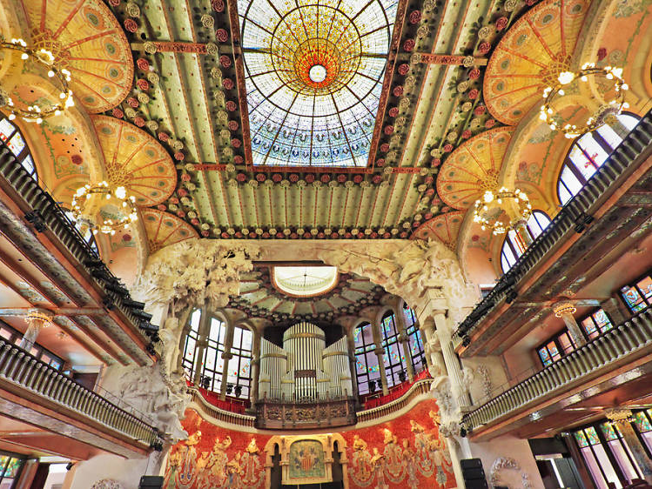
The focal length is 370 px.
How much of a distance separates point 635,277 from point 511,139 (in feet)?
20.1

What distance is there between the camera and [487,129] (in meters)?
13.7

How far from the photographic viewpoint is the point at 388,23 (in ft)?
36.9

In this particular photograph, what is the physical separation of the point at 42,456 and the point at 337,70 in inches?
686

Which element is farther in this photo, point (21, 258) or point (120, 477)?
point (120, 477)

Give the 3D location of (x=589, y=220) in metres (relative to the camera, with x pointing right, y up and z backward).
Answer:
(6.40, 0.58, -9.01)

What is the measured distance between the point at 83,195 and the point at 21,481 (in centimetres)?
1064

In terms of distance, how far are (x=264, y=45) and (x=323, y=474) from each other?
20.3 m

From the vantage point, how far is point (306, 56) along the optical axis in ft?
39.0

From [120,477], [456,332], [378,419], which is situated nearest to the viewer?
[120,477]

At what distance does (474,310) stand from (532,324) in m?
1.98

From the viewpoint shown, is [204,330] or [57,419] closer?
[57,419]

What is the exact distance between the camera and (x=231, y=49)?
11.1 m

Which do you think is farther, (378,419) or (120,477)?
(378,419)

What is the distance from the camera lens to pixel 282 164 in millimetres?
15084

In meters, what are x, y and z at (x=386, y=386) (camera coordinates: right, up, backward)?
(3.66, -8.54, -22.27)

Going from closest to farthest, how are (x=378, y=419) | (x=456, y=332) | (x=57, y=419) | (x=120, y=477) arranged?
(x=57, y=419) → (x=120, y=477) → (x=456, y=332) → (x=378, y=419)

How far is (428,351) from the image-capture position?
54.0 ft

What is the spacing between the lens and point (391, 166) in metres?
15.0

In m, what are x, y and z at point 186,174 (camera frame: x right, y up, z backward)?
(-5.49, 2.76, -14.62)

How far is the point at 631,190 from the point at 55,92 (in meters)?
15.2

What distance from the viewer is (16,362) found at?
8235 millimetres

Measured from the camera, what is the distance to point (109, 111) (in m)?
12.3
